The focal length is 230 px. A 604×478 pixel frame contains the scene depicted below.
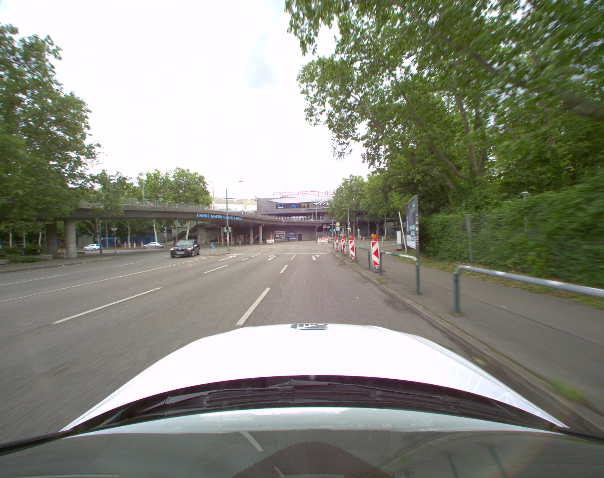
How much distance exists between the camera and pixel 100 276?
10071 millimetres

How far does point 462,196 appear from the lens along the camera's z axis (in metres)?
12.7

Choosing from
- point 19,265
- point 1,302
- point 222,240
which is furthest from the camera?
point 222,240

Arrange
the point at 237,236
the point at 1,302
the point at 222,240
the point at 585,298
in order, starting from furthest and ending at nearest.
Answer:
the point at 237,236 → the point at 222,240 → the point at 1,302 → the point at 585,298

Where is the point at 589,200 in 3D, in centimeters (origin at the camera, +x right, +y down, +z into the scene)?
(605, -78, 483)

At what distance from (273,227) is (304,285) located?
62.5 metres

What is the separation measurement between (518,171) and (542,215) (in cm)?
2707

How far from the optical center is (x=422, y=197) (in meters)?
19.5

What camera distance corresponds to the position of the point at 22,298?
20.3 ft

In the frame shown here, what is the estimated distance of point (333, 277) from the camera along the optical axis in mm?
8566

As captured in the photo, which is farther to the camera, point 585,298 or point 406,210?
point 406,210

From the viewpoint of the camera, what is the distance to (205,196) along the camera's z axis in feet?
214

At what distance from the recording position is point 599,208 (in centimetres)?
463

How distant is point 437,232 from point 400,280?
575cm

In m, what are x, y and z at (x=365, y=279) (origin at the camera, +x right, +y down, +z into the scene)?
(2.20, 1.51, 8.34)

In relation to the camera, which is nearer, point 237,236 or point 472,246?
point 472,246

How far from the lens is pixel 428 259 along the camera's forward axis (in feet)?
38.8

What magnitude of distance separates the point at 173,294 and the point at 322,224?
7442cm

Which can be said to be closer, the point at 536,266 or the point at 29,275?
the point at 536,266

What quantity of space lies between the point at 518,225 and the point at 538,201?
36.2 inches

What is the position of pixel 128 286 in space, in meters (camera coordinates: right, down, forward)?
(-5.96, 1.59, 7.57)

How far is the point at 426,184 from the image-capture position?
1849 centimetres

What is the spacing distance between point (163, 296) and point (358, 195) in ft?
198
